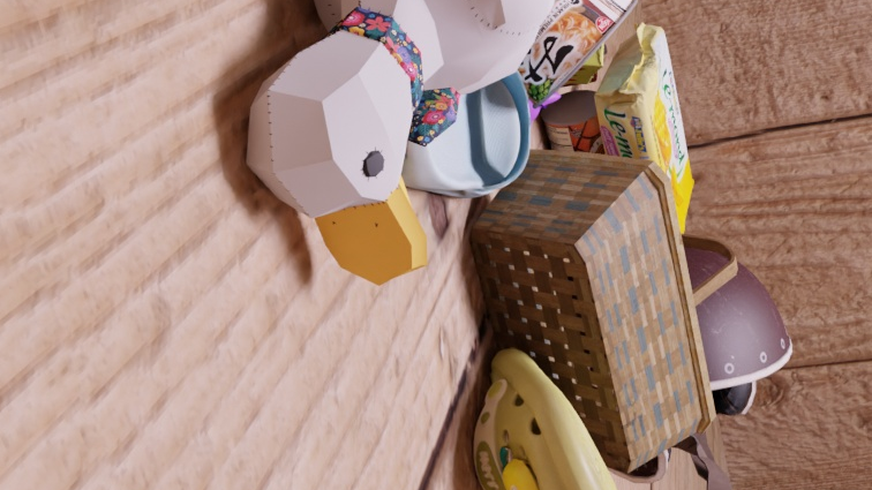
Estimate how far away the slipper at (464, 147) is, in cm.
76.2
